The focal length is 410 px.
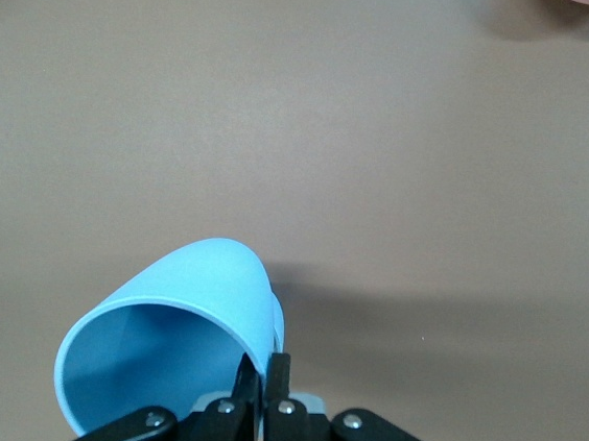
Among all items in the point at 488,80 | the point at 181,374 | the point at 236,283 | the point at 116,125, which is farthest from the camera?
the point at 116,125

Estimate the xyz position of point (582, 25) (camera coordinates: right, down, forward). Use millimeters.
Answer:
(235, -159, 331)

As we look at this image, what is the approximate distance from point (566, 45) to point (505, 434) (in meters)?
0.334

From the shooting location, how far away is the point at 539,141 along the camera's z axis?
336mm

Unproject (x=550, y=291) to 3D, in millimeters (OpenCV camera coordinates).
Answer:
(218, 60, 339)

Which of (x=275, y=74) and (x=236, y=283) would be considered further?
(x=275, y=74)

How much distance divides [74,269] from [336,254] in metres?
0.238

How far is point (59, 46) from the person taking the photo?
0.361 m

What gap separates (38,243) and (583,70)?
49.5 centimetres

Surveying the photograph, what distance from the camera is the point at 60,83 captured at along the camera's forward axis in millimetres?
362

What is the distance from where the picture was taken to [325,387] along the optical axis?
0.354 m

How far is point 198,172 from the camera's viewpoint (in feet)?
1.167

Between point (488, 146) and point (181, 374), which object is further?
point (488, 146)

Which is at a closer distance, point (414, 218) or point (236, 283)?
point (236, 283)

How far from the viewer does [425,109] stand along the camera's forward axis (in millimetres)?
342

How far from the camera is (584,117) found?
0.333m

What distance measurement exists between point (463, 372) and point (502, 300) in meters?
0.071

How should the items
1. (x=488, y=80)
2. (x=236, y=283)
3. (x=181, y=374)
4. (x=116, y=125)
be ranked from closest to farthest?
(x=236, y=283)
(x=181, y=374)
(x=488, y=80)
(x=116, y=125)

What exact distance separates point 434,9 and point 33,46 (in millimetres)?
351

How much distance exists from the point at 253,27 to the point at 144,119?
12.3 centimetres

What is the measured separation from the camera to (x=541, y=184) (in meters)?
0.337

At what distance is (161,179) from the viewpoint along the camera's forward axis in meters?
0.358

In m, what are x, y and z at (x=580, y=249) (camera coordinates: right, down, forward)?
(0.241, 0.025, 0.336)
